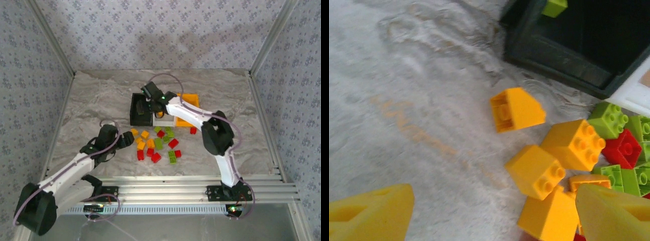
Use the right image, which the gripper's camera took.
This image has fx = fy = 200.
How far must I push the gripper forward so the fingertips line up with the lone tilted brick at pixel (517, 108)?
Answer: about 6.9 centimeters
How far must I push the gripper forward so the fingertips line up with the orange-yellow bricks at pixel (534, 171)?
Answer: about 5.5 centimeters
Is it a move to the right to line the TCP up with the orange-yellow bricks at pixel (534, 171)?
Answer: yes
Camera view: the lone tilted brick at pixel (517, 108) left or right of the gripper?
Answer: right
